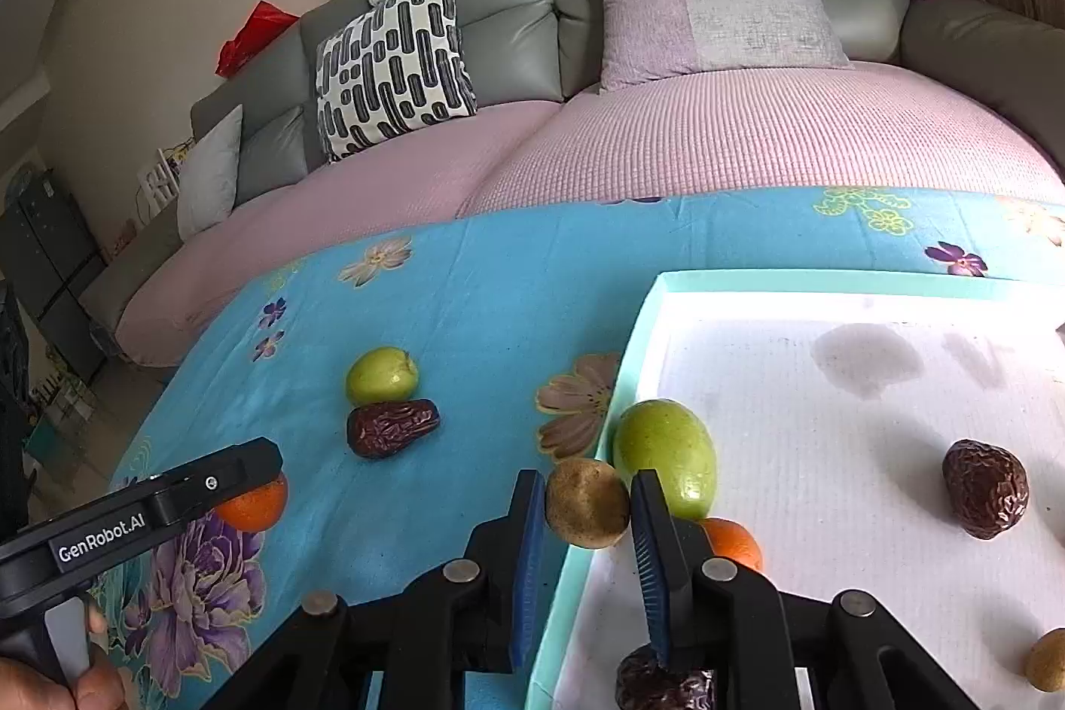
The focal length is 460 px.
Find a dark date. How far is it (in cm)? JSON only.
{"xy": [381, 430], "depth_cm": 23.4}
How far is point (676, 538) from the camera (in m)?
0.089
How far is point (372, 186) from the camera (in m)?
0.631
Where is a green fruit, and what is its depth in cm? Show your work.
Position in the image: (661, 437)
Edges: (618, 423), (716, 484)
Size in the image = √((716 − 618)² + (484 − 423)²) = 115 px
Real size ≈ 4.4 cm
Depth = focal length × real size ÷ size in the image = 460 × 4.4 ÷ 115 = 17.6 cm
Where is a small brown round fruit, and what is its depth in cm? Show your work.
Position in the image: (586, 491)
Edges: (587, 458), (587, 548)
Size in the image = 548 − 458 = 90 px
Real size ≈ 2.5 cm
Depth = focal length × real size ÷ size in the image = 460 × 2.5 ÷ 90 = 12.8 cm
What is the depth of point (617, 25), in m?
0.606
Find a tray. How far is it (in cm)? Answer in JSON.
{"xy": [833, 388], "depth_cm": 19.5}
